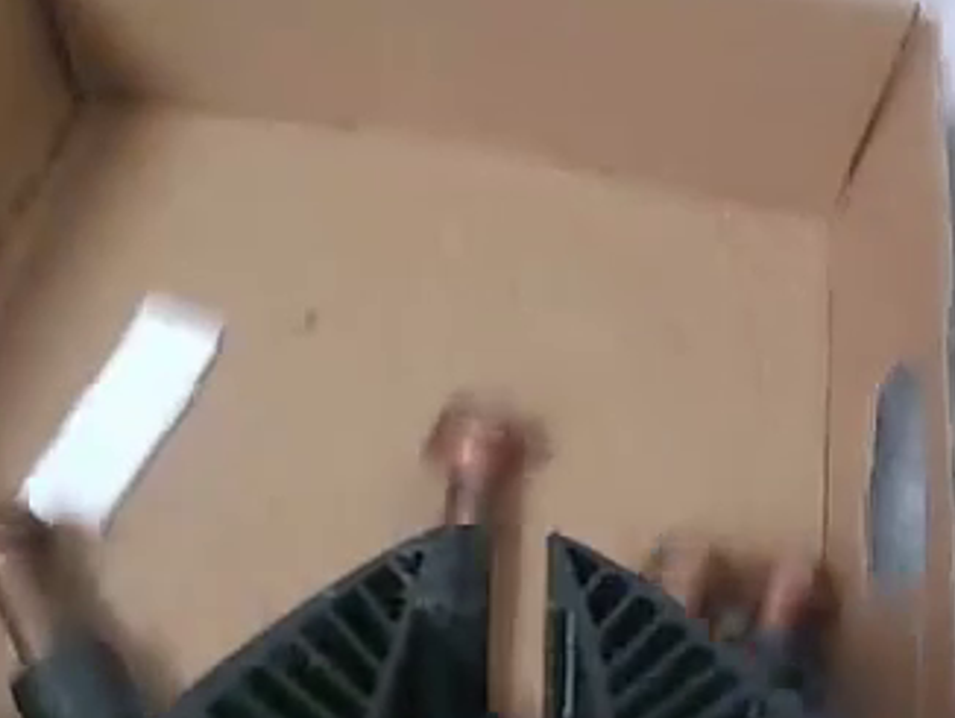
Q: how far away is the cardboard box from the camera in this shot
Options: 1158 mm | 2359 mm | 279 mm | 569 mm
A: 279 mm
Q: Could you tell me how long the white label is in the real world?
Options: 34 mm | 22 mm | 51 mm | 78 mm
A: 51 mm
Q: What width must the gripper clear to close on the white label? Give it in millimetres.
A: 18 mm.
Q: Find the depth of the copper bolt.
Options: 256 mm | 117 mm | 561 mm
A: 256 mm
